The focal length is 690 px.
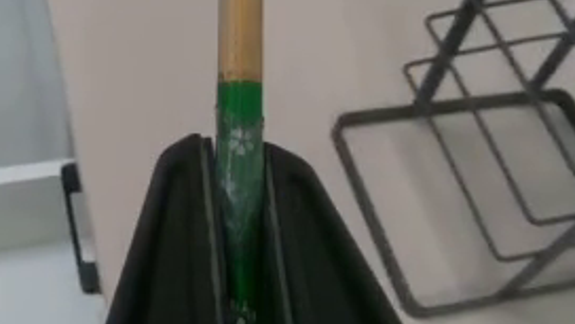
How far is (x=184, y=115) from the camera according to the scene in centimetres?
35.2

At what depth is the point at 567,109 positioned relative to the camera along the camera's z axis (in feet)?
1.437

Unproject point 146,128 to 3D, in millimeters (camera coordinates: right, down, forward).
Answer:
(-71, -18, 340)

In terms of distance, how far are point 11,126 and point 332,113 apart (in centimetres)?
88.2

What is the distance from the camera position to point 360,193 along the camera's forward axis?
1.159 feet

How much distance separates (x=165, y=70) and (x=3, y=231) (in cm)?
40.6

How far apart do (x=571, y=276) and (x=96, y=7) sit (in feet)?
0.947

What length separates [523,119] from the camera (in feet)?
1.398

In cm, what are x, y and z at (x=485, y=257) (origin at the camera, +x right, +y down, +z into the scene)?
(9.6, 4.7, 35.5)

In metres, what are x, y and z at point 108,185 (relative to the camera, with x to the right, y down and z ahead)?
(-0.085, 0.011, 0.316)

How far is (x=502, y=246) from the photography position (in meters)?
0.362

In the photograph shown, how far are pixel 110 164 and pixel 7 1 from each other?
1.093m

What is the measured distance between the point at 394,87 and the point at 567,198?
0.110 m

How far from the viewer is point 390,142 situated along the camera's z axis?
15.07 inches

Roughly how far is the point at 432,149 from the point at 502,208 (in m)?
0.047

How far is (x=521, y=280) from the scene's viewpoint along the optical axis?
0.334 meters

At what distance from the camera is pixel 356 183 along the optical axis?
1.168 feet

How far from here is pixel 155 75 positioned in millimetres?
362
